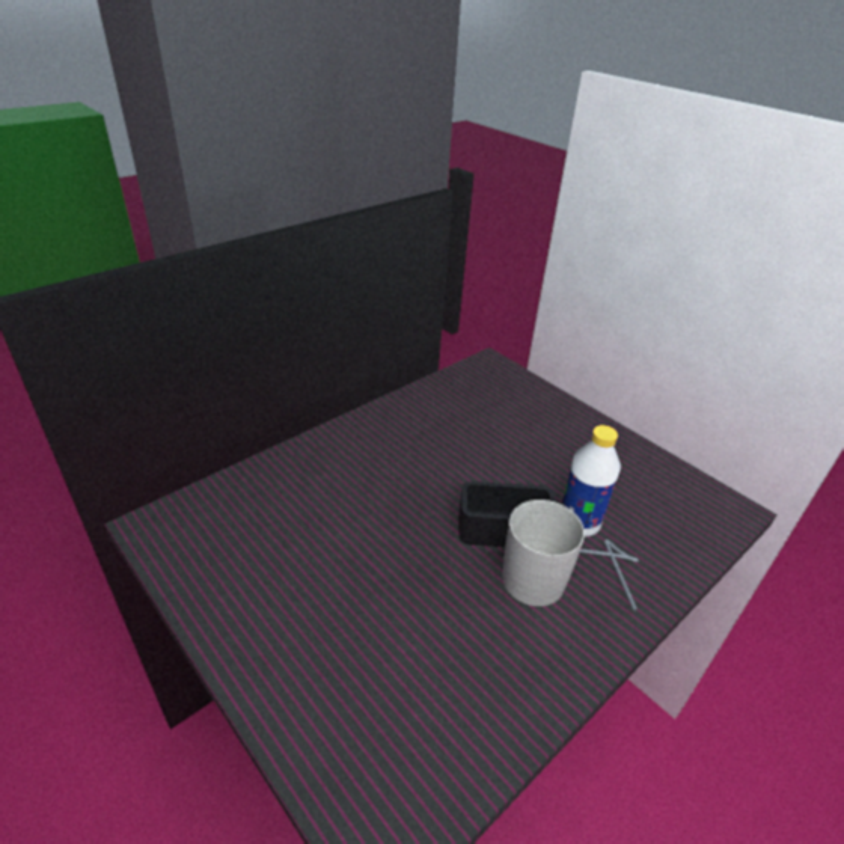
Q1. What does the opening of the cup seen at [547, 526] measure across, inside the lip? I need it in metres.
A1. 0.09

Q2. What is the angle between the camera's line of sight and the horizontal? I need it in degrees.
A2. 38

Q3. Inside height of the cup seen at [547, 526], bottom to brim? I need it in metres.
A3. 0.10

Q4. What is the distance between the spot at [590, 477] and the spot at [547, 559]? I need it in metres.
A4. 0.15

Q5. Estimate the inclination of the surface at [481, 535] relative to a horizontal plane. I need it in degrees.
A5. 90

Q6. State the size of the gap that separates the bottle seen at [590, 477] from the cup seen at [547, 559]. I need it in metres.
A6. 0.06

